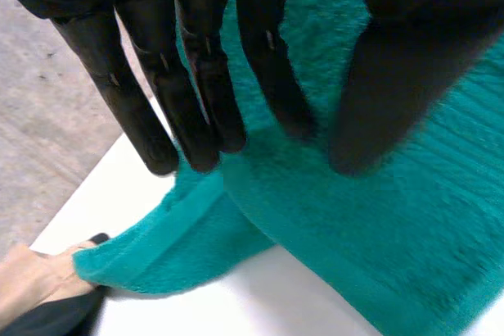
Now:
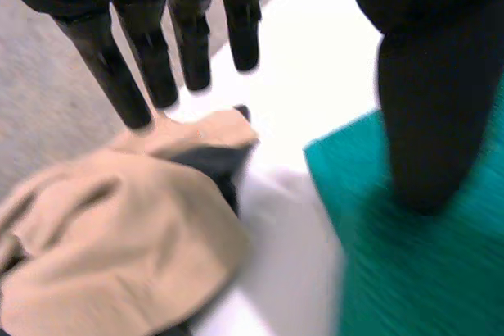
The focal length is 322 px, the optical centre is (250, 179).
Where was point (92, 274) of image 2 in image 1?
out of view
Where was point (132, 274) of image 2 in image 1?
out of view
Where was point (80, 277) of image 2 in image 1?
out of view
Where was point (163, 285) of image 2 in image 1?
out of view
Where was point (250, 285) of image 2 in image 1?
out of view
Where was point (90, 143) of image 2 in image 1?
out of view
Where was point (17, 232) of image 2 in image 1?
out of view
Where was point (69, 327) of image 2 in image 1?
out of view
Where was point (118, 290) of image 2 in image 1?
out of view
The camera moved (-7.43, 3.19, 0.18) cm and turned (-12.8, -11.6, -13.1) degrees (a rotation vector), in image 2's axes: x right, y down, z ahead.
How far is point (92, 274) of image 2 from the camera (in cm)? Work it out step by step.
In image 1: out of view, so can't triangulate
Depth ≈ 20.3 cm
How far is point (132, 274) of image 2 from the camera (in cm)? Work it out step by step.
In image 1: out of view, so can't triangulate
Depth ≈ 20.1 cm
